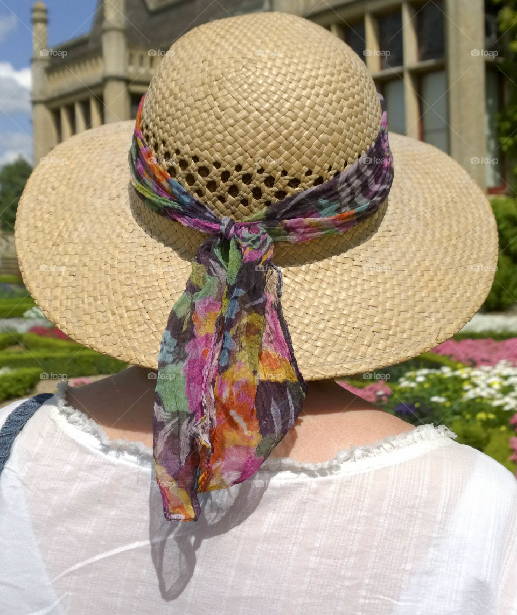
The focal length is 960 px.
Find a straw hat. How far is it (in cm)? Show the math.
Location: (239, 163)
Opposite edges: (26, 189), (494, 226)
Size in the image = √((494 - 26)² + (226 - 189)²) = 469 px
Real size ≈ 38.0 cm
Depth = focal length × real size / size in the image = 960 × 38.0 / 469 = 77.8 cm
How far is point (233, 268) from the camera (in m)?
0.718
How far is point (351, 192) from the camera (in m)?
0.749
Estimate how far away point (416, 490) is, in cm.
67.6
